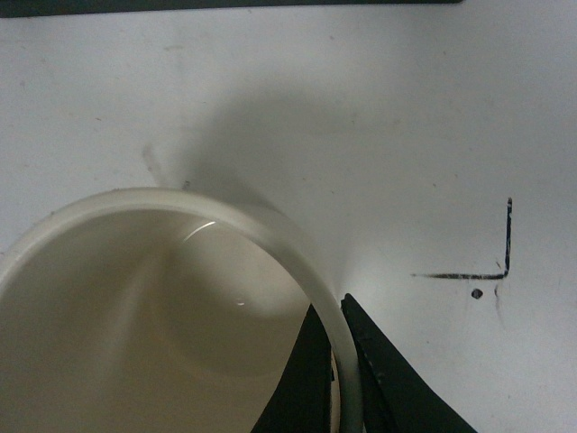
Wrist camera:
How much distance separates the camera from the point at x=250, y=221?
7.6 cm.
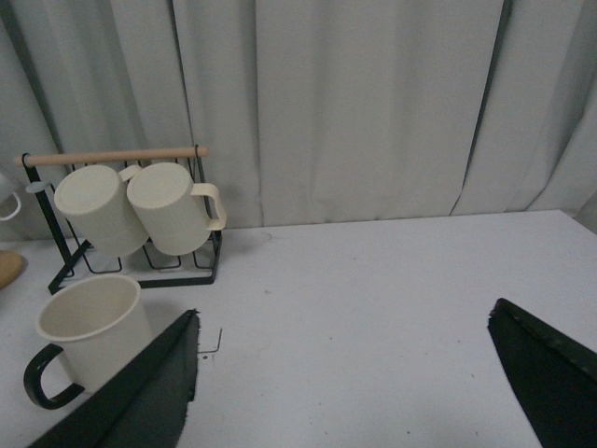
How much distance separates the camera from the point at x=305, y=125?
54.0 cm.
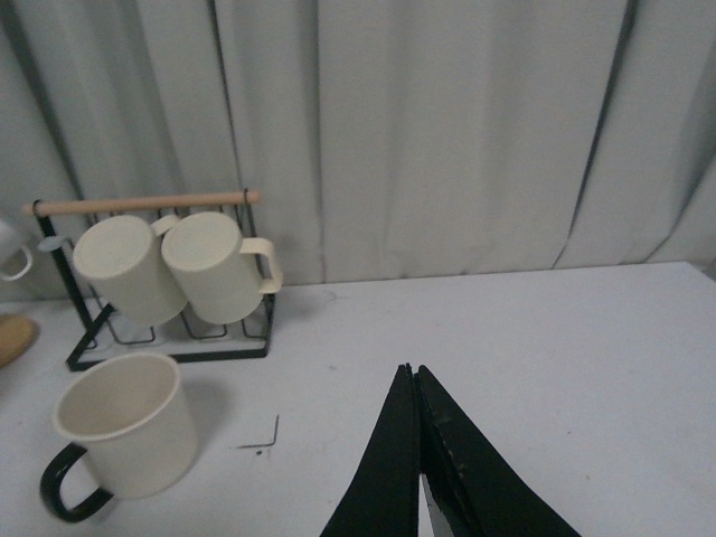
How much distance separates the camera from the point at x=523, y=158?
54.6 cm.
